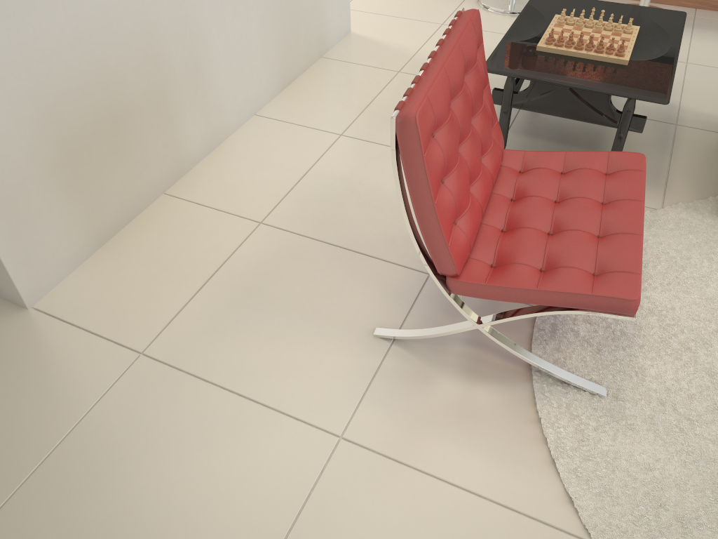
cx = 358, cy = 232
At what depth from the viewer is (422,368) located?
1.88 m

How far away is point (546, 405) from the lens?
1758 mm

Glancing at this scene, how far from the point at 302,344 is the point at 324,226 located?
58cm

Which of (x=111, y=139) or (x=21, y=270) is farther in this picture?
(x=111, y=139)

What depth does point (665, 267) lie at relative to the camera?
2.17 metres

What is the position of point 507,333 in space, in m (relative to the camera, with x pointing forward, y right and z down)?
(1.97, 0.47, 0.32)

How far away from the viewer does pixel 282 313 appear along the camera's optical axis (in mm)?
2059

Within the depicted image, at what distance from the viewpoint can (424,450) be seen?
65.8 inches

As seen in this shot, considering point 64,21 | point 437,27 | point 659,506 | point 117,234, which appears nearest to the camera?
point 659,506

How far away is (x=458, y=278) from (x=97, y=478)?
43.0 inches

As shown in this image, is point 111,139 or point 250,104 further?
point 250,104

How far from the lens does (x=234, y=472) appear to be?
64.4 inches

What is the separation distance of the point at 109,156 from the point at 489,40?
2341 mm

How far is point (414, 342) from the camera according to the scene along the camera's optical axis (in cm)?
195

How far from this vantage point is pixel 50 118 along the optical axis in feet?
6.48

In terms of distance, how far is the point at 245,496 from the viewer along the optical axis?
1.59 meters

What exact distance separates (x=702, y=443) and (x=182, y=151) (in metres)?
2.12

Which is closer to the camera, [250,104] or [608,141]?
[608,141]

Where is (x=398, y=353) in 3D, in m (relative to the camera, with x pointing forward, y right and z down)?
(1.92, 0.12, 0.37)

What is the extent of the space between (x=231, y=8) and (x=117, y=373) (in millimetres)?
1601

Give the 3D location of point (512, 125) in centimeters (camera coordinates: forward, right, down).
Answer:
(292, 72, -51)

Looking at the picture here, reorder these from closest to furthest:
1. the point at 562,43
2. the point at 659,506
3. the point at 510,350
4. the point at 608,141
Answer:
the point at 659,506, the point at 510,350, the point at 562,43, the point at 608,141

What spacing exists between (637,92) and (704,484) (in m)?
1.35
